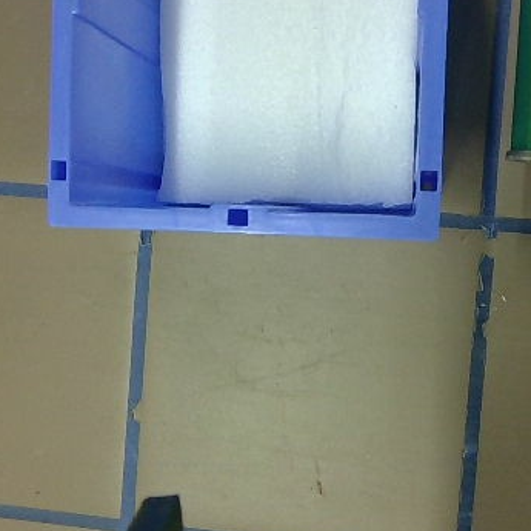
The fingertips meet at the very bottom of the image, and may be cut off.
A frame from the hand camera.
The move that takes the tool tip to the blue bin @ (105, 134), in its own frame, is 14.7 centimetres to the left, 9.7 centimetres up and 25.6 centimetres forward.
